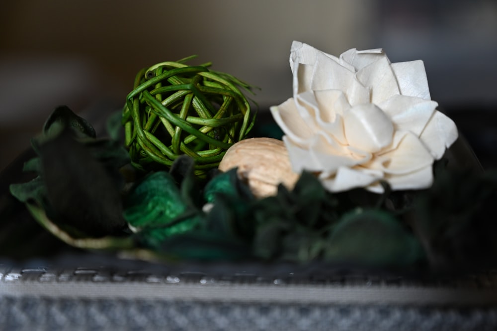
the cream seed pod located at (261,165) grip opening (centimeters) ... 2.3
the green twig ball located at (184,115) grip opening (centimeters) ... 4.2
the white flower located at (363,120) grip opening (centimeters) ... 4.8
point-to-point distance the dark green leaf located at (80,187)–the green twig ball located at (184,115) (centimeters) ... 4.7
